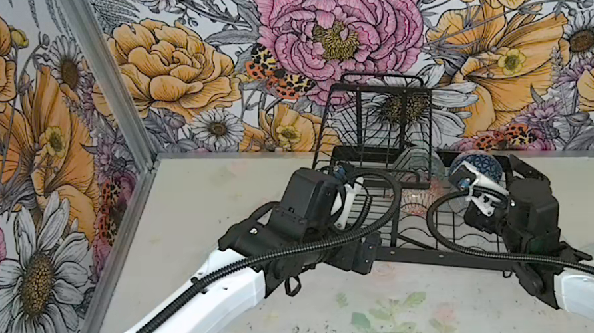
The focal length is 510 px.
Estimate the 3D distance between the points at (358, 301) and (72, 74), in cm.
70.0
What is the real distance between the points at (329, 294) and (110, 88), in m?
0.648
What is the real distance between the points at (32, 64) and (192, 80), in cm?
32.0
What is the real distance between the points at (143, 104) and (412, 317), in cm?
77.2
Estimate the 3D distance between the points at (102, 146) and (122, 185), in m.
0.118
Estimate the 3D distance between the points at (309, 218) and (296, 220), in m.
0.020
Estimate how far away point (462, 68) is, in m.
1.095
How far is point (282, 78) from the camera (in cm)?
111.3
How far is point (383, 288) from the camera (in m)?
1.008
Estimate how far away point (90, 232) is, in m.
1.039
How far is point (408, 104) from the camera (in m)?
1.164
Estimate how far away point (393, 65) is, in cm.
108.8
